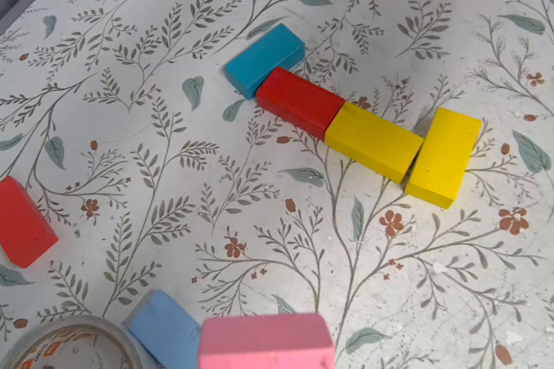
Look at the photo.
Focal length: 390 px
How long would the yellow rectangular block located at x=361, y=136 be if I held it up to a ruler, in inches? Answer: 2.3 inches
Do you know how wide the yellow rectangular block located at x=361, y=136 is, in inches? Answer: 1.3 inches
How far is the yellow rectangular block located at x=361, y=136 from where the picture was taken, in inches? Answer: 10.5 inches
